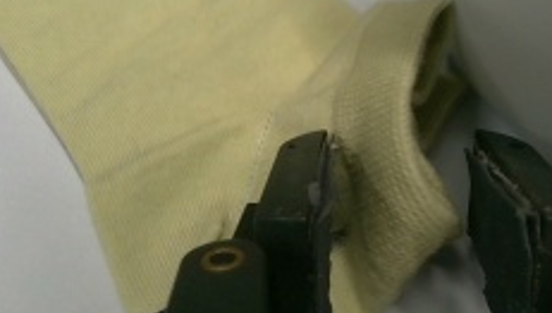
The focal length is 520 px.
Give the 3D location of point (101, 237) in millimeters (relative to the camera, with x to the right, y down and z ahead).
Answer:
(-38, 18, 124)

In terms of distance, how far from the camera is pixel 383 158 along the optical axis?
0.085 meters

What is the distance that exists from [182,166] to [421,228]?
0.060 meters

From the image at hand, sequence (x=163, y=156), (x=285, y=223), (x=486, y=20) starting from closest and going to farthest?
(x=285, y=223), (x=486, y=20), (x=163, y=156)

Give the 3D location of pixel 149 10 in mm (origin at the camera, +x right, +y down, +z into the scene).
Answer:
(-35, -41, 151)

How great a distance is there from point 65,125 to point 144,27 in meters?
0.034

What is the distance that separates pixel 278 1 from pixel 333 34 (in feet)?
0.064

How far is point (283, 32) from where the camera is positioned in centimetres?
13.6

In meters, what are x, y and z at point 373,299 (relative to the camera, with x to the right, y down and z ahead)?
(0.020, 0.029, 0.103)

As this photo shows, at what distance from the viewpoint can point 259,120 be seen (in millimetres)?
106

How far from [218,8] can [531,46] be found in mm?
87

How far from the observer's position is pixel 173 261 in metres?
0.103

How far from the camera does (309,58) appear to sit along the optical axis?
0.123 m

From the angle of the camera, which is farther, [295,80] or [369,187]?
[295,80]

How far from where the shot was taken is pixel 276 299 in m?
0.071

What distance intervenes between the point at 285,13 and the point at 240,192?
61 millimetres

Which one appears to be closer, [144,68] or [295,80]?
[295,80]

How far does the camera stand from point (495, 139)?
92 millimetres

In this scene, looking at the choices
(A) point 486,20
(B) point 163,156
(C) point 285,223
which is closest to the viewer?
(C) point 285,223

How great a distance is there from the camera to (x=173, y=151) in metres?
0.122

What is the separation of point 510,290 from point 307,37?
84mm

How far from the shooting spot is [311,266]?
7.0 cm

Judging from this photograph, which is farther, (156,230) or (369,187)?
(156,230)
